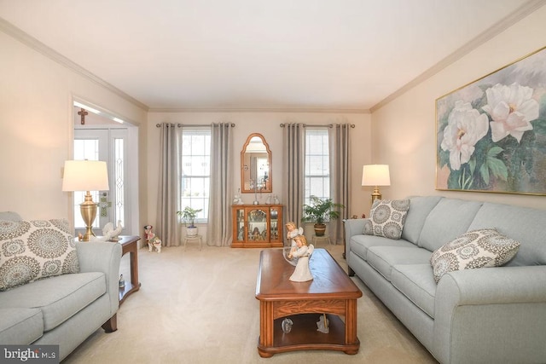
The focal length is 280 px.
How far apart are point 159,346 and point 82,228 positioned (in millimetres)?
4189

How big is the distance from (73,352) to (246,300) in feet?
4.48

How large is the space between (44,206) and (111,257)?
1.14 meters

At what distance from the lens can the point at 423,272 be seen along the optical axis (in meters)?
2.01

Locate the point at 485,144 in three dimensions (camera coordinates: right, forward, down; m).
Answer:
(1.95, 2.56, -0.34)

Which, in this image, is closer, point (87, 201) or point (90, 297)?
point (90, 297)

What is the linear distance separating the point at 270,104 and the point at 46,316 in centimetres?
407

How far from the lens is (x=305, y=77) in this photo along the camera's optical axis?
353 centimetres

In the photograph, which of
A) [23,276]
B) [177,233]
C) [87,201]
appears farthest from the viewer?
[177,233]

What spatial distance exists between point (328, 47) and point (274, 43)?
0.54 meters

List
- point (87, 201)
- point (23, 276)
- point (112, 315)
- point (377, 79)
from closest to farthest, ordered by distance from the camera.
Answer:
point (23, 276)
point (112, 315)
point (87, 201)
point (377, 79)

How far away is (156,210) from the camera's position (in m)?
5.03

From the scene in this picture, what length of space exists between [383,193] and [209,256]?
120 inches

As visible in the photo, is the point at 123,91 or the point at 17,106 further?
the point at 123,91

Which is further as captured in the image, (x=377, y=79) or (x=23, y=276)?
(x=377, y=79)

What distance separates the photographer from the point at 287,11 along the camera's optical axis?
214cm

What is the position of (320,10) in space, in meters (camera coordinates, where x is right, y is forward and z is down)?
(0.36, 2.13, -1.31)

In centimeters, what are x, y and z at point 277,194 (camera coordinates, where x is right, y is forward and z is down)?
(9, 515, 24)

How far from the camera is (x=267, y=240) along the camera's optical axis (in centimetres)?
489

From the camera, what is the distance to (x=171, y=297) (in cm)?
278

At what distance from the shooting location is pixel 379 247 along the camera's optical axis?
109 inches

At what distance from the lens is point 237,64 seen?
312 centimetres

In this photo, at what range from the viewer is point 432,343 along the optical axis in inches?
66.3
